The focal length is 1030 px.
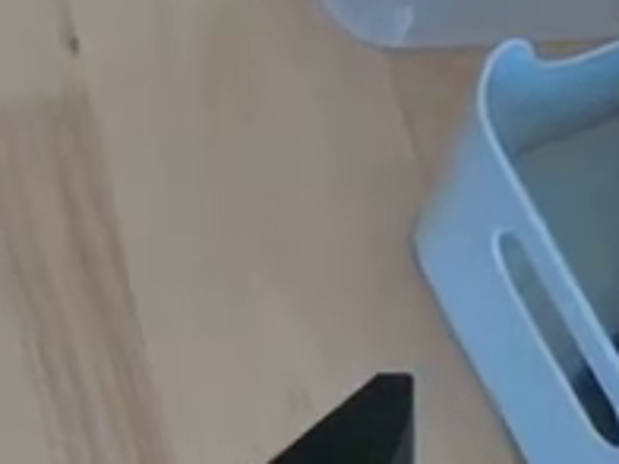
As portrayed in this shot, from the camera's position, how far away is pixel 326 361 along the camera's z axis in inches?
11.36

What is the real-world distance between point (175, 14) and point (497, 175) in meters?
0.130

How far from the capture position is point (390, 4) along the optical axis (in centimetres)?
30.4

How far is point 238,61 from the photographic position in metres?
0.320

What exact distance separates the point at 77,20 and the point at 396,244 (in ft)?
0.377

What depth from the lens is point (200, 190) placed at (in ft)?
0.990

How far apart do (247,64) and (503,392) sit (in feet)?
0.414

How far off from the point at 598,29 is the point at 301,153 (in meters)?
0.110

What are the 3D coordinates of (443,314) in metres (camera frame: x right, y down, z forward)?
(0.040, 0.024, 0.301)

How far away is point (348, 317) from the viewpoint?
11.62 inches

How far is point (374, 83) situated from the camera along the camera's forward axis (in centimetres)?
32.6

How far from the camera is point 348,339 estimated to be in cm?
29.2

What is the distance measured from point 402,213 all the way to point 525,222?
0.080 metres

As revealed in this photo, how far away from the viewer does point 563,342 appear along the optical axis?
0.897ft

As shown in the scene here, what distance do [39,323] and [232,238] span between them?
5.6 centimetres

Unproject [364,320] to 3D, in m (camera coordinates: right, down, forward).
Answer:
(0.017, 0.025, 0.296)

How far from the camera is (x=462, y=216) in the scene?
0.872 feet

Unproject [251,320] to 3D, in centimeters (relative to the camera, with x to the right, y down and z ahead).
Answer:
(-1.5, 2.5, 29.0)
